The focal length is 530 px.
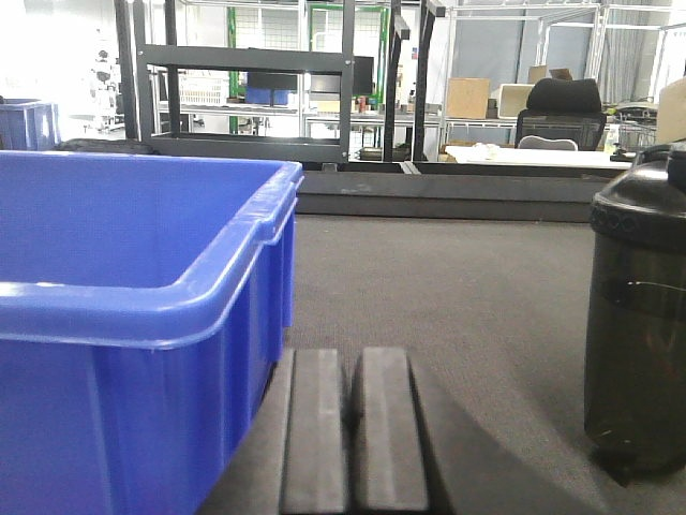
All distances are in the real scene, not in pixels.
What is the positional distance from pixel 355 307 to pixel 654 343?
13.18 inches

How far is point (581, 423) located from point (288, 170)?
0.305m

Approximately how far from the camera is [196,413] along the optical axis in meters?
0.223

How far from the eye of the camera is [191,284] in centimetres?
19.8

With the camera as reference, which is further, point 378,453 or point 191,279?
point 191,279

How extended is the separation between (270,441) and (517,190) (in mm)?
992

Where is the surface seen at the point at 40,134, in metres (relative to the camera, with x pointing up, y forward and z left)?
(0.301, 1.508, 0.850)

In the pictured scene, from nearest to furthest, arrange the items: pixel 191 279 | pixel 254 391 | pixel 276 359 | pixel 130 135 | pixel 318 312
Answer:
pixel 191 279
pixel 254 391
pixel 276 359
pixel 318 312
pixel 130 135

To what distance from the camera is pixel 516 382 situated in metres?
0.456

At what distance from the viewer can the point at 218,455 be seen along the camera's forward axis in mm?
251

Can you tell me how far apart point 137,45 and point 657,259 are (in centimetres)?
149.5

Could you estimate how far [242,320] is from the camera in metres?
0.278

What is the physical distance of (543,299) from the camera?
25.16 inches

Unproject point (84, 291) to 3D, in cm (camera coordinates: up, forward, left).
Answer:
(-1.7, 18.4, 8.9)

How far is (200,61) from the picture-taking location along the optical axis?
59.32 inches

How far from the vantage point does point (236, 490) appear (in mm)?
73

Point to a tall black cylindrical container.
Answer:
(638, 323)

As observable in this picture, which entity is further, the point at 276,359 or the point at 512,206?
the point at 512,206
